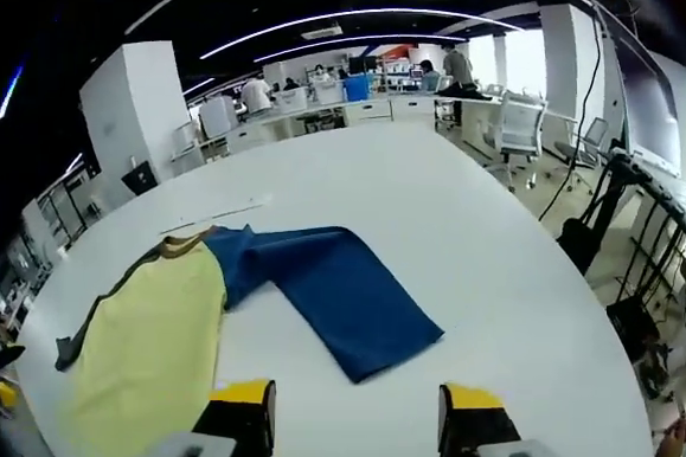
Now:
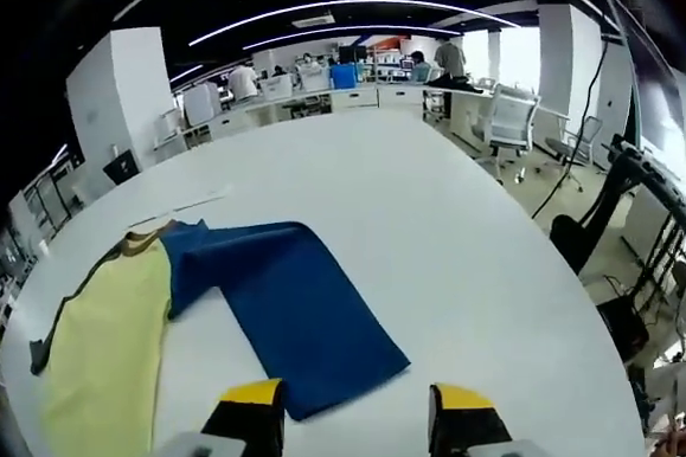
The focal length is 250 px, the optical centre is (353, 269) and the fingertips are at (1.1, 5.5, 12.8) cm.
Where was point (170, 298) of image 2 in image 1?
[225, 292]
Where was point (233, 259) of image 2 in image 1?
[287, 258]
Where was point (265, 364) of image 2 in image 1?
[328, 341]
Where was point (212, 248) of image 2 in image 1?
[263, 248]
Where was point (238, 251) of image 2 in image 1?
[290, 251]
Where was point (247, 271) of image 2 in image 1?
[299, 267]
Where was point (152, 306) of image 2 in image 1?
[206, 298]
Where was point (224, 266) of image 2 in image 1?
[278, 264]
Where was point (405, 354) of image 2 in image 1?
[439, 327]
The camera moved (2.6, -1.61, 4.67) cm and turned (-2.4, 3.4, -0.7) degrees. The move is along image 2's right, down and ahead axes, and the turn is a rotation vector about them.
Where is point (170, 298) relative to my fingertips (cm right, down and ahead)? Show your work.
In image 1: (225, 292)
Lens distortion: too large to triangulate
Depth by eye ~ 21.0 cm
Right of the camera ~ -19.2 cm
Down from the camera ~ 3.1 cm
Offset = (right, down, depth) - fingertips = (-19.2, 3.1, 21.0) - (1.1, 5.5, 12.8) = (-20.3, -2.4, 8.2) cm
If I closed now, would that point be between the fingertips? no
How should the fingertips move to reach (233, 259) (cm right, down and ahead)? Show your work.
In image 1: (287, 258)
Lens distortion: too large to triangulate
Depth by eye ~ 23.0 cm
Right of the camera ~ -11.9 cm
Down from the camera ~ -0.9 cm
Offset = (right, down, depth) - fingertips = (-11.9, -0.9, 23.0) - (1.1, 5.5, 12.8) = (-13.0, -6.4, 10.2) cm
If I closed now, would that point be between the fingertips? no
